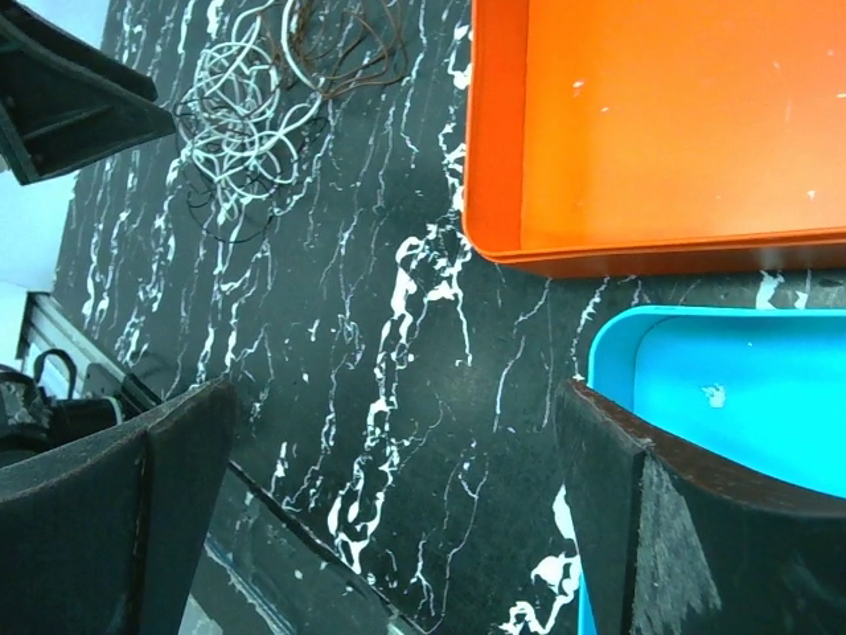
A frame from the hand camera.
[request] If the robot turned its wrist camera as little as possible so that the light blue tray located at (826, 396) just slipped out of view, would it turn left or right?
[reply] left
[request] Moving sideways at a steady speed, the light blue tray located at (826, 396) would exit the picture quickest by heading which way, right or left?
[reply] right
